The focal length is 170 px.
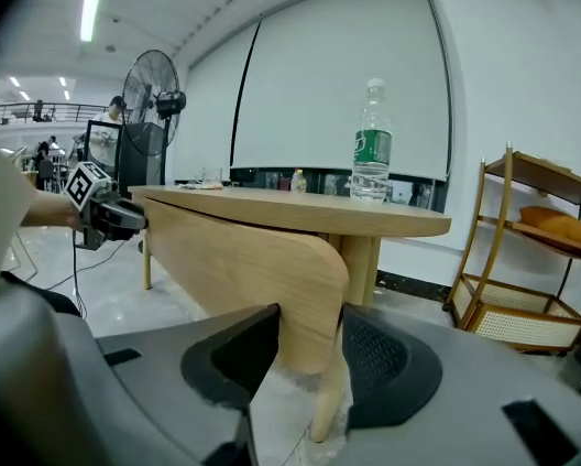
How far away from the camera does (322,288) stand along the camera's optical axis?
93 millimetres

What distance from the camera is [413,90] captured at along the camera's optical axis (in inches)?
25.15

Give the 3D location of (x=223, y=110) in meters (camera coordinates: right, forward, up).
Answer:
(-0.765, 1.547, 1.326)

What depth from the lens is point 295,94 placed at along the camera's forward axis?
106.6 centimetres

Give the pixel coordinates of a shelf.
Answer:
[544, 241]

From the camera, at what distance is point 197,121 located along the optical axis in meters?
1.884

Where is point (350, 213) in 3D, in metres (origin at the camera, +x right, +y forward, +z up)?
(0.039, 0.103, 0.013)

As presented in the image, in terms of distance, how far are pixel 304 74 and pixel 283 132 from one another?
1.674 feet

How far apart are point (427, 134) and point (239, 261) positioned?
44.12 inches

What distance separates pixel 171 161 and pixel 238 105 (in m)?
1.820

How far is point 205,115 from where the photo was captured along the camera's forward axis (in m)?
1.766

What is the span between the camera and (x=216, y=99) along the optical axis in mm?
1612

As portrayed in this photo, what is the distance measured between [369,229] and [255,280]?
3.39 inches

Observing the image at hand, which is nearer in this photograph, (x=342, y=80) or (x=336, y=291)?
(x=336, y=291)

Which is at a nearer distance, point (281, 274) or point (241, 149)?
point (281, 274)

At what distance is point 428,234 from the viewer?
10.0 centimetres

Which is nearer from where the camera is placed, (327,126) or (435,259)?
(435,259)

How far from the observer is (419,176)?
75.4 centimetres
